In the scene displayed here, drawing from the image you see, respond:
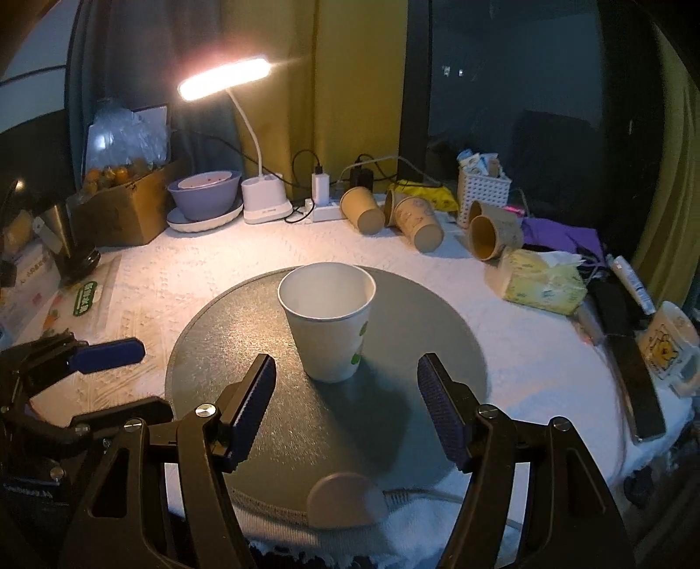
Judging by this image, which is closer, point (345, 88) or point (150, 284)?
point (150, 284)

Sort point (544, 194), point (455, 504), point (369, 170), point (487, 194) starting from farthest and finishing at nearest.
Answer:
1. point (544, 194)
2. point (369, 170)
3. point (487, 194)
4. point (455, 504)

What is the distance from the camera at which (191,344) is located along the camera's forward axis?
0.804 feet

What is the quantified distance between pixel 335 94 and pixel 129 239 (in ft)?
1.658

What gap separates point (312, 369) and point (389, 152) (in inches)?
18.95

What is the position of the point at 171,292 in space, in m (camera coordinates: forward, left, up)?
(0.318, 0.243, -0.007)

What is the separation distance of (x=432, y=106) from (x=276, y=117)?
0.357 metres

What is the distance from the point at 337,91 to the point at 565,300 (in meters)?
0.528

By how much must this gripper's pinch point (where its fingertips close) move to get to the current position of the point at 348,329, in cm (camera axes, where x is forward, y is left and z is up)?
(4.7, 0.0, 0.8)

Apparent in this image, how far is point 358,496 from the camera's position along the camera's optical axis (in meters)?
0.130

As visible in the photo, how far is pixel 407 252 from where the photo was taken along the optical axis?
0.416 meters

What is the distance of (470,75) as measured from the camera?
0.454 m

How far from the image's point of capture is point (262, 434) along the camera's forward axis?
0.573 feet

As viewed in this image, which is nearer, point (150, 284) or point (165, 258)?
point (150, 284)

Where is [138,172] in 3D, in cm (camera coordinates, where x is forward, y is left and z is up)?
(39.6, 43.0, 23.7)

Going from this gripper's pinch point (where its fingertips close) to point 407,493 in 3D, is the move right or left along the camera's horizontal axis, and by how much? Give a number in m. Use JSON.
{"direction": "right", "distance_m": 0.040}

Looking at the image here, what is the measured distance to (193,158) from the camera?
54.3 cm

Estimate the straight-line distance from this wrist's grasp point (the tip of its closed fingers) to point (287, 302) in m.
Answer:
0.084

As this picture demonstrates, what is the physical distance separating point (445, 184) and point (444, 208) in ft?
0.337

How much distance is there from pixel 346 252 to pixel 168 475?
0.369 metres

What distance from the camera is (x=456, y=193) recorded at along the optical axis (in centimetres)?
52.8

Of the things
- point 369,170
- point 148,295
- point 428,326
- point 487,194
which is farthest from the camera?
point 369,170

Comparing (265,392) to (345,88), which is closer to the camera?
(265,392)

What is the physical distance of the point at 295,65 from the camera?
1.272 ft

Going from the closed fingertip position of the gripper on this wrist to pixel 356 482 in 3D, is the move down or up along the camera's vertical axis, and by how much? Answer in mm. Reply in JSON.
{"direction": "down", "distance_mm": 88}

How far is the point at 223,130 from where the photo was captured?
47.2 cm

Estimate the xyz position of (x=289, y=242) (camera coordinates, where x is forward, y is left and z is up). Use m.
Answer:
(0.441, 0.096, 0.075)
